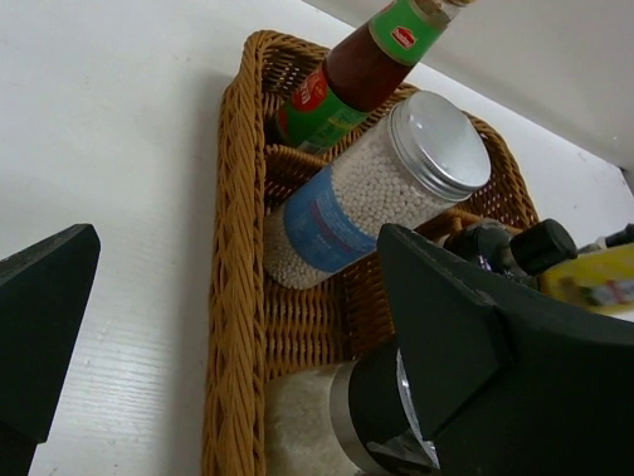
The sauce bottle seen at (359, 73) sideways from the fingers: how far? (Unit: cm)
Looks like 7.5 centimeters right.
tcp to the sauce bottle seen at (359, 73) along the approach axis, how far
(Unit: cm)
Roughly 17.6 centimeters ahead of the tips.
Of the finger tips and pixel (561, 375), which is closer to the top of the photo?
The finger tips are nearer the top of the photo than pixel (561, 375).
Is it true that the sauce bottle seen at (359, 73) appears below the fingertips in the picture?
No.
